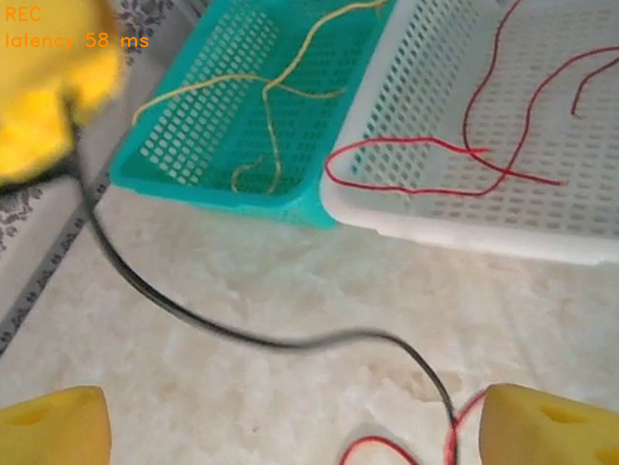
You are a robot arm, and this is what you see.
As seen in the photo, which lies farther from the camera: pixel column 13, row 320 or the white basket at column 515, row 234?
pixel column 13, row 320
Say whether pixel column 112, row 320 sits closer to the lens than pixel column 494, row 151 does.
no
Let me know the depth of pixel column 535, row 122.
50.8 centimeters
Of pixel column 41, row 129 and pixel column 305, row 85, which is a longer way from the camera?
pixel column 305, row 85
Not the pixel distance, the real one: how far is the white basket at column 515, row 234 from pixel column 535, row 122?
19.3 centimeters
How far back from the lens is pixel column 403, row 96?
50.9 centimeters
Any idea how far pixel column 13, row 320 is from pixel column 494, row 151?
64.9 centimeters
